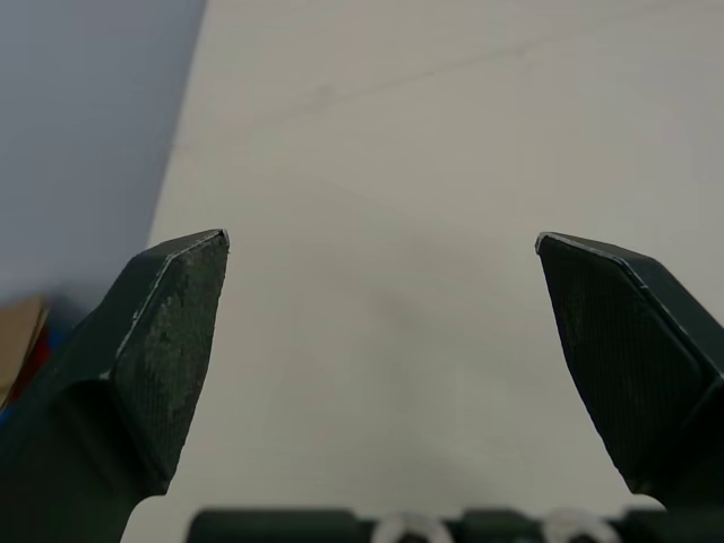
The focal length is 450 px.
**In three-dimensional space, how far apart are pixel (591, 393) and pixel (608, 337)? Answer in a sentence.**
The distance from pixel (591, 393) to pixel (608, 337) is 1.2 cm.

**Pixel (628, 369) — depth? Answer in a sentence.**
From the lens, pixel (628, 369) is about 6.8 cm away.

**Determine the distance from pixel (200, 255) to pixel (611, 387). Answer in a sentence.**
Between pixel (200, 255) and pixel (611, 387), the distance is 7.5 cm.

